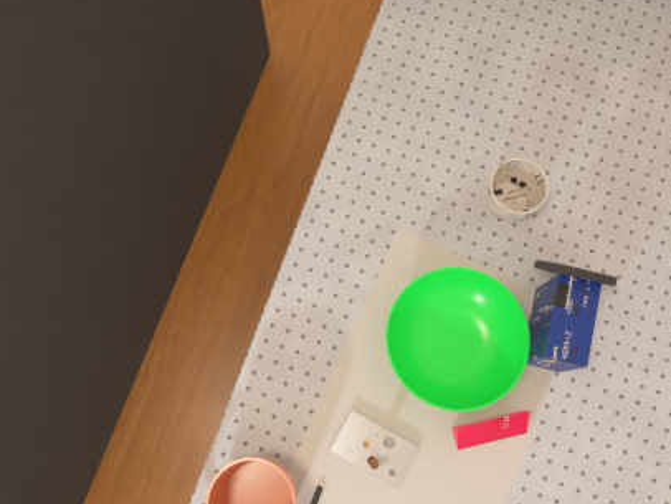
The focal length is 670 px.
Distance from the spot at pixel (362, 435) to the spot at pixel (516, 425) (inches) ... 7.5
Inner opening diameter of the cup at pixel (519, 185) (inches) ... 2.7
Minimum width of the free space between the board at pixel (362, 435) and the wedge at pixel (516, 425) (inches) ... 1.8
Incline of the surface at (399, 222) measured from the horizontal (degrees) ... 0
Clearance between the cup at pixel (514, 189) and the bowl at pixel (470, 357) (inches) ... 3.3
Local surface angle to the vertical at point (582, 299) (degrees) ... 90
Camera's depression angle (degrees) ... 76
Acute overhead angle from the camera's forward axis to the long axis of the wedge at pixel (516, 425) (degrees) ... 77
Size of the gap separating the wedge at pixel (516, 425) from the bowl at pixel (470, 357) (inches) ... 0.7
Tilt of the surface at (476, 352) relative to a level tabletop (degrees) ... 4
